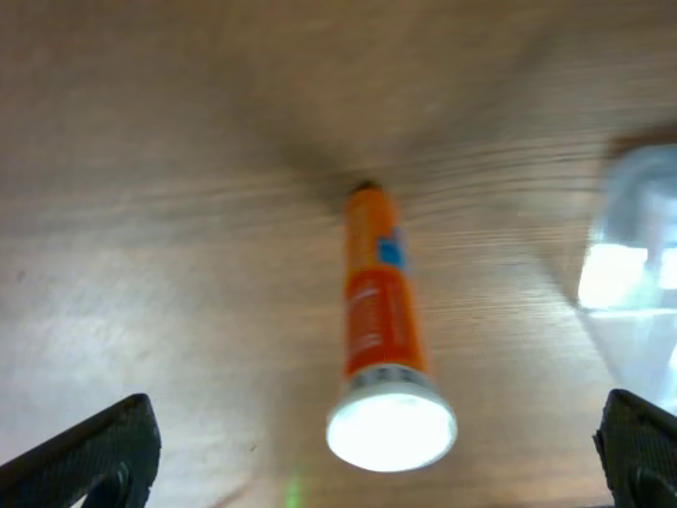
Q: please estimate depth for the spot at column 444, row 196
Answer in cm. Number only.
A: 24.0
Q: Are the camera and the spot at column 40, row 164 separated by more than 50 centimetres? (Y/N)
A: N.
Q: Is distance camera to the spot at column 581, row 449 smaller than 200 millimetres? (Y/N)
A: N.
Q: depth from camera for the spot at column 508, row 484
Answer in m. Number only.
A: 0.376
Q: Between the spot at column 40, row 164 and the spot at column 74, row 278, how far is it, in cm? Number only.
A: 6.7
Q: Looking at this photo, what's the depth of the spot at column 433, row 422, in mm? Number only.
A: 127
